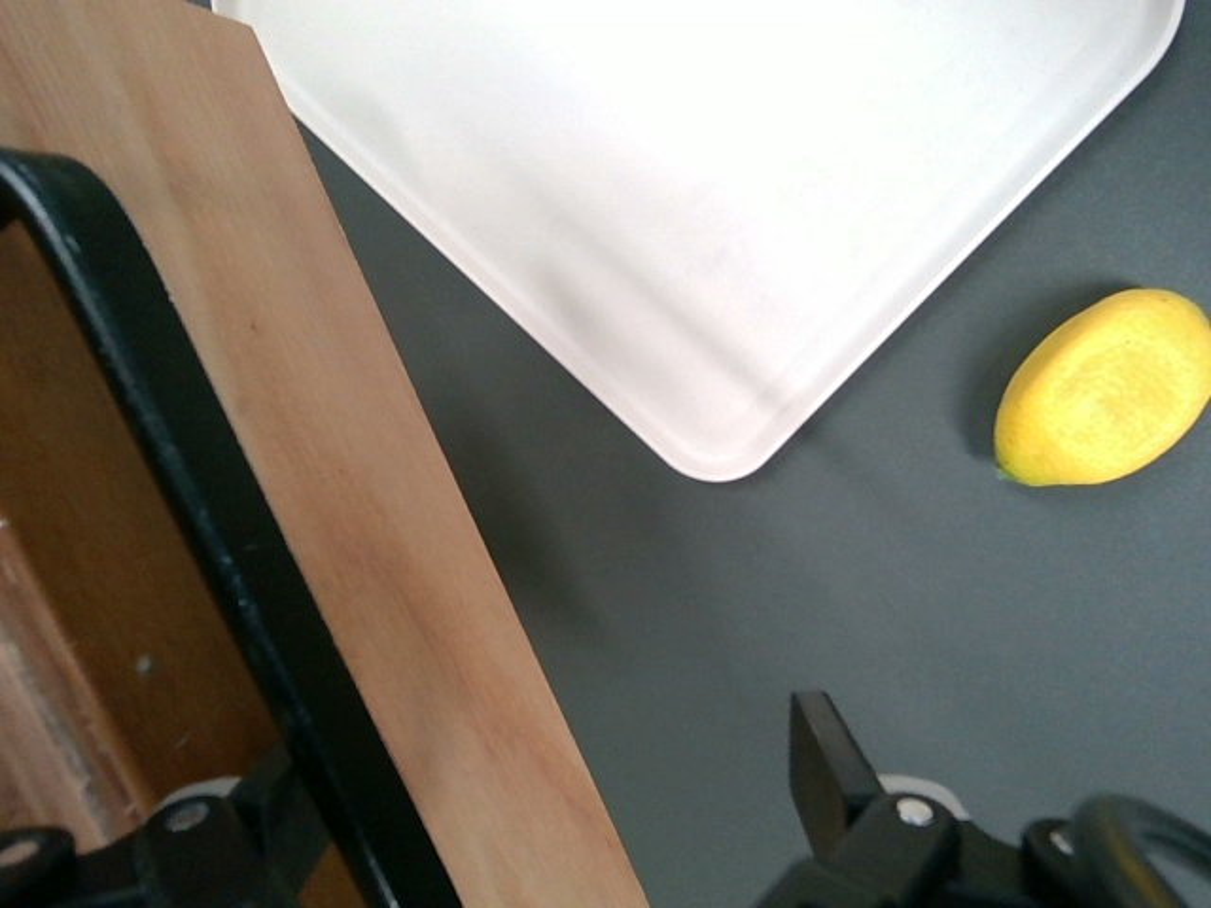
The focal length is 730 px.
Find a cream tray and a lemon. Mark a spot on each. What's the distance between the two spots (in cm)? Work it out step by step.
Cream tray: at (719, 171), depth ≈ 32.3 cm
Lemon: at (1102, 386), depth ≈ 26.5 cm
Offset across the image ≈ 16.6 cm
Depth offset = 32.3 - 26.5 = 5.8 cm
Distance = √(offset across the image² + depth offset²) = √(16.6² + 5.8²) = 17.6 cm
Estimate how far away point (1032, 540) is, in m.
0.321
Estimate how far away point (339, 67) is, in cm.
37.3
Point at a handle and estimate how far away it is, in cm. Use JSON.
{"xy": [228, 538], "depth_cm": 10.4}
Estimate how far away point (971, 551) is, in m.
0.331
